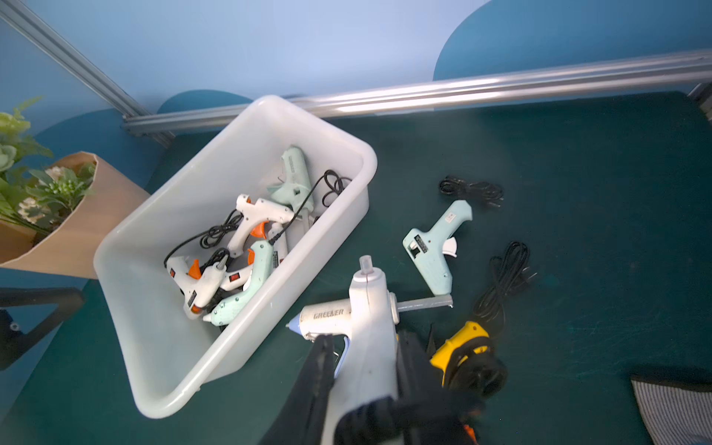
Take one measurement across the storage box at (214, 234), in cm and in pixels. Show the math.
Real span ~ 30.1 cm
Edge pixels: (167, 182), (285, 312)
Span in the image = sqrt((285 - 167)**2 + (312 - 182)**2) = 176 px
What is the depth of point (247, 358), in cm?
37.4
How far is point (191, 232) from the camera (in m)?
0.492
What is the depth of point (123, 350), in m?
0.303
